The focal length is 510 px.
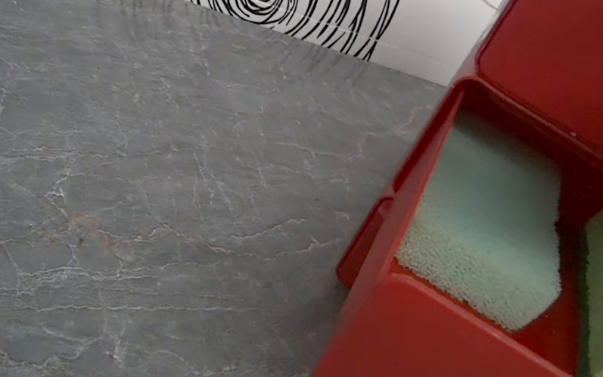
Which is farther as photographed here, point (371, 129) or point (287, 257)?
point (371, 129)

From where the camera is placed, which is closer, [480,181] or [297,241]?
[480,181]

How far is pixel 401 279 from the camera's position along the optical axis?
143 millimetres

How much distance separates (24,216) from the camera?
0.271m

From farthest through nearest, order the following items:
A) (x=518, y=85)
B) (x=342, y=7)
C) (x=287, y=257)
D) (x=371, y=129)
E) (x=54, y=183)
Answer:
(x=342, y=7) > (x=371, y=129) > (x=287, y=257) > (x=54, y=183) > (x=518, y=85)

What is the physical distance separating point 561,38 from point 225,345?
205 millimetres

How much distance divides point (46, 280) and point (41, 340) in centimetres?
3.2

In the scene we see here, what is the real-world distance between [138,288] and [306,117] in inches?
8.77

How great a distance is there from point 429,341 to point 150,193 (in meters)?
0.218

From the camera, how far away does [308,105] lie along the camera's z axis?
1.496 feet

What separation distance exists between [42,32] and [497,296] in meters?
0.357

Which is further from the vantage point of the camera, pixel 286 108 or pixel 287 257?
pixel 286 108

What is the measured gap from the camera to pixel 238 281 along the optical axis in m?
0.298

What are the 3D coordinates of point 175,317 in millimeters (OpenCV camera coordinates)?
(-68, 65, 267)

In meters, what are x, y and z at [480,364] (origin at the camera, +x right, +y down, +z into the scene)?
(0.050, 0.047, 0.146)

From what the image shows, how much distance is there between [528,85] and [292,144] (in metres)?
0.213

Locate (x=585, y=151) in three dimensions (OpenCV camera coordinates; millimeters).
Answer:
(122, -15, 226)

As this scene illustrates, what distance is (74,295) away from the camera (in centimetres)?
25.2

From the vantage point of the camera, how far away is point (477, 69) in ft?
0.749

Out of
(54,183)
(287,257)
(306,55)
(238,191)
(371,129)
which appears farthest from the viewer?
(306,55)

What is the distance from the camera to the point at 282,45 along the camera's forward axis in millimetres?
512

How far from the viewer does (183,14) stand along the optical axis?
0.479 metres

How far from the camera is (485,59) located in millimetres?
224
